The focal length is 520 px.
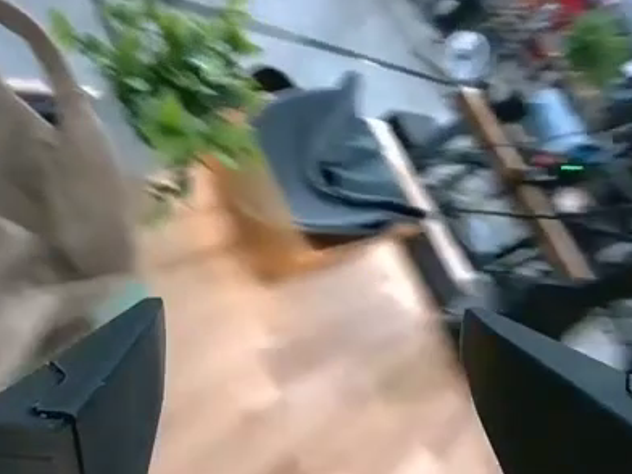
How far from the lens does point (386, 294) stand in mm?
679

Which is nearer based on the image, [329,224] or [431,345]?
[329,224]

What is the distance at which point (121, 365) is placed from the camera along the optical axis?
0.07m

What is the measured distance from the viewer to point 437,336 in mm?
727

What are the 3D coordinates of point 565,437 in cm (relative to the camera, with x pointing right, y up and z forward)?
(3.7, -3.0, 7.9)

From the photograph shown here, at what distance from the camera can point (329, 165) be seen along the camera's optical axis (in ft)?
2.02

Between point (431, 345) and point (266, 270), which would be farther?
point (431, 345)

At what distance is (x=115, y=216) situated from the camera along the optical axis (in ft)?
0.95

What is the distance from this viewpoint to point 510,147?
1.79 m

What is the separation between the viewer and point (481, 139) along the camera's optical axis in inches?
68.00

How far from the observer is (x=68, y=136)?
0.954 feet

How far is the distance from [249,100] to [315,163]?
0.531ft

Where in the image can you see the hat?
(331, 155)

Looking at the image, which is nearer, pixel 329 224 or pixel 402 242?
pixel 329 224

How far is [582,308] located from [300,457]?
41.7 centimetres

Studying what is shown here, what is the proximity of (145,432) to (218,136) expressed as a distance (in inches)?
12.48

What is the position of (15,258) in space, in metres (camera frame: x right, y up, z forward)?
(-0.164, -0.012, 0.276)

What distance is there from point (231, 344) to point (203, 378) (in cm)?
4.5
